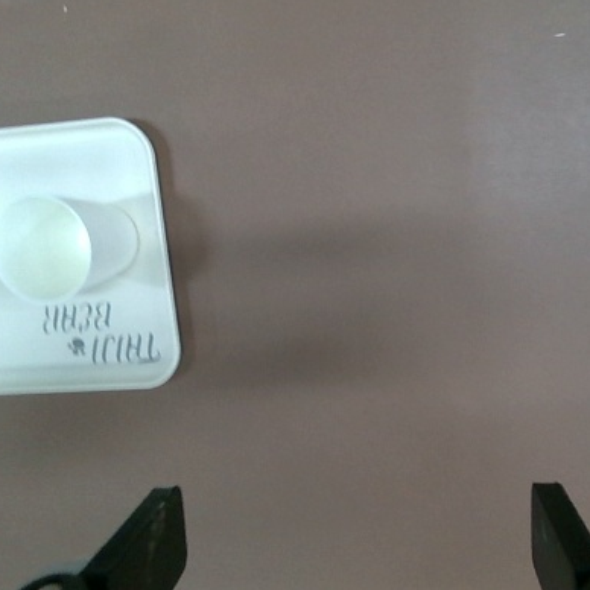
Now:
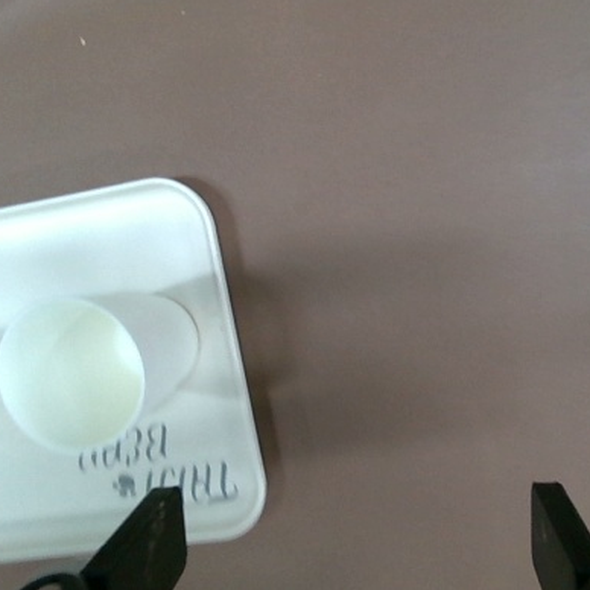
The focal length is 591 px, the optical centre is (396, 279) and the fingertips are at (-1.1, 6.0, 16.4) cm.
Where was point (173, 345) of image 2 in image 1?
[118, 243]
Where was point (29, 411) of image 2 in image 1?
[9, 272]
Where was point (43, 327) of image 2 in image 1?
[26, 215]
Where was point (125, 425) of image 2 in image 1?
[75, 288]
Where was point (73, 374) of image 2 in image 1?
[43, 254]
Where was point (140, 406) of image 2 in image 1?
[86, 277]
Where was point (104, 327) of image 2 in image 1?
[68, 221]
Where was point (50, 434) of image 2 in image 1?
[23, 289]
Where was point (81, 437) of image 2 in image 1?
[44, 293]
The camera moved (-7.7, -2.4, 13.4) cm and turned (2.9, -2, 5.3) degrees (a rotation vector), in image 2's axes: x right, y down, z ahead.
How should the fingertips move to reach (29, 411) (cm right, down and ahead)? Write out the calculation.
Same point in image 1: (9, 272)
Lens distortion: small
Without the rotation = (9, 272) rotated by (-2.9, 2, -5.3) degrees = (39, 336)
Parallax in y = 336 - 411 = -75 px
Pixels from centre = 336 - 279 = 57 px
Depth = (focal length * move down - pixels from centre * move ahead) / parallax = (591 * (-2.4) - 57 * 13.4) / (-75) = (-1418.4 - 763.8) / (-75) = -2182.2 / (-75) = 29.1 cm
Right of the camera ≈ -18.3 cm
Down from the camera ≈ 6.6 cm
Offset = (right, down, depth) - fingertips = (-18.3, 6.6, 29.1) - (-1.1, 6.0, 16.4) = (-17.2, 0.6, 12.7) cm
Is that point where the fingertips would close? no
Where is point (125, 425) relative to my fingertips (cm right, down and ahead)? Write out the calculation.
Same point in image 1: (75, 288)
Lens distortion: small
Without the rotation = (75, 288) rotated by (-2.9, 2, -5.3) degrees = (104, 346)
Parallax in y = 346 - 425 = -79 px
Pixels from centre = 346 - 279 = 67 px
Depth = (focal length * move down - pixels from centre * move ahead) / parallax = (591 * (-2.4) - 67 * 13.4) / (-79) = (-1418.4 - 897.8) / (-79) = -2316.2 / (-79) = 29.3 cm
Right of the camera = (x - centre x) * depth / focal length = (125 - 396) * 29.3 / 591 = -13.4 cm
Down from the camera = (y - centre y) * depth / focal length = (425 - 279) * 29.3 / 591 = 7.2 cm
Offset = (right, down, depth) - fingertips = (-13.4, 7.2, 29.3) - (-1.1, 6.0, 16.4) = (-12.3, 1.2, 12.9) cm
Is that point where the fingertips would close? no
